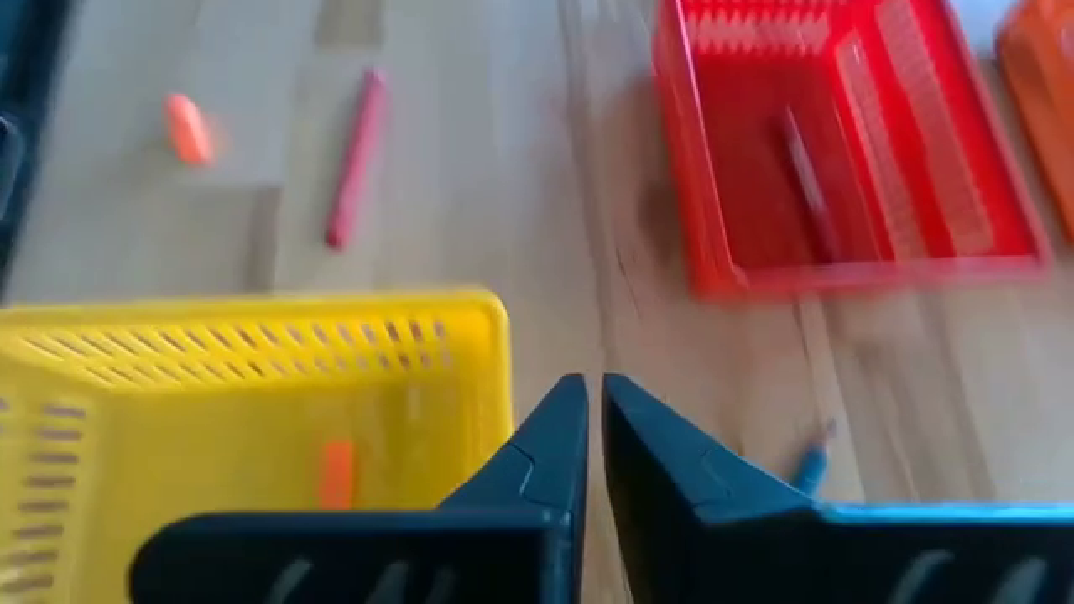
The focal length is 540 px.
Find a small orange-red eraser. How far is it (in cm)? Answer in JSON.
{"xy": [188, 126], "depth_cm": 21.6}
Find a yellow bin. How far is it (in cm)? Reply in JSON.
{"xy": [177, 403], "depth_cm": 18.7}
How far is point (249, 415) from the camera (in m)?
0.188
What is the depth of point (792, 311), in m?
0.221
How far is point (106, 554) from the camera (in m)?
0.171
